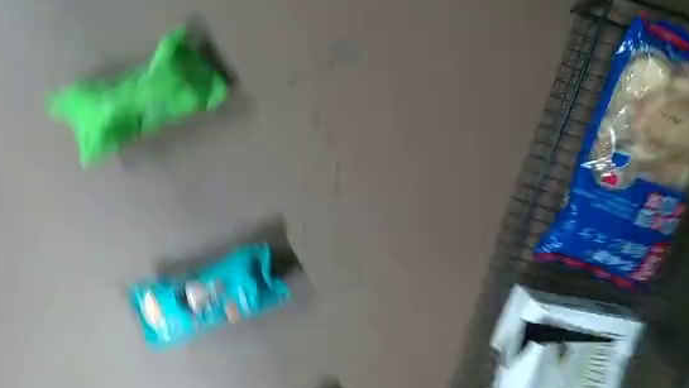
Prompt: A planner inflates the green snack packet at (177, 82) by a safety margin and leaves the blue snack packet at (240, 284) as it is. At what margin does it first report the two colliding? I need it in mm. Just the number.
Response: 102

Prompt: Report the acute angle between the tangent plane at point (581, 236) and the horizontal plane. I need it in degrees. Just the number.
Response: 17

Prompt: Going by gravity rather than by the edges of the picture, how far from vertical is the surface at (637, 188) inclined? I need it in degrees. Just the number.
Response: 84

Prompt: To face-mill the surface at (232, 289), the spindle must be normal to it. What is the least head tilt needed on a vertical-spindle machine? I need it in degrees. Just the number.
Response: 6

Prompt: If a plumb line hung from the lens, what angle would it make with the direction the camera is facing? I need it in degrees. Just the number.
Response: 9

